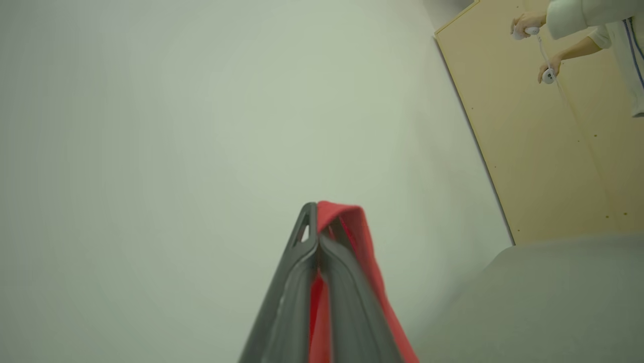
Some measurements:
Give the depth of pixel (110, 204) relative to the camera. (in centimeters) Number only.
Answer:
49.1
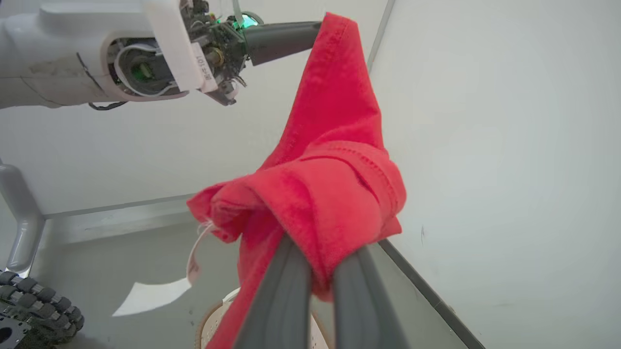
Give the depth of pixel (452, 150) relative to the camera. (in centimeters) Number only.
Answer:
63.3
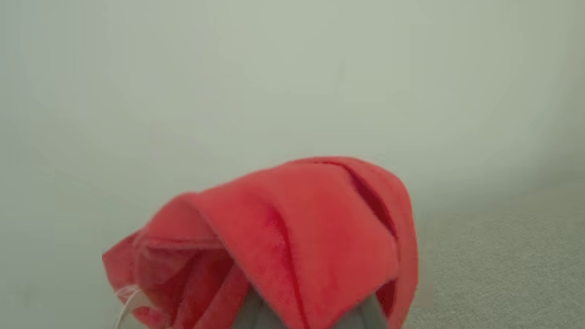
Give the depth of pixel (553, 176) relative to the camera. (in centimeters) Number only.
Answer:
73.9
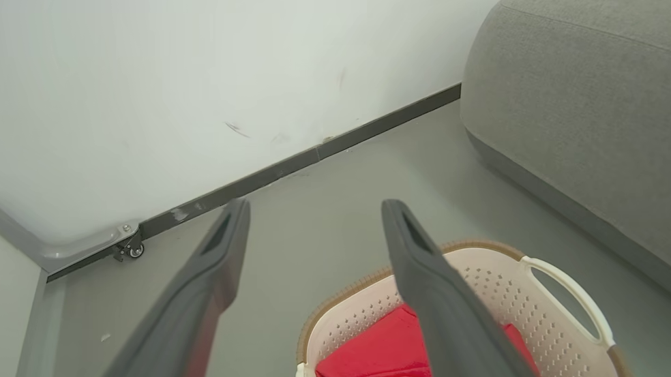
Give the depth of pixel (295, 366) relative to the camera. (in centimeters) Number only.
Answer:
50.8
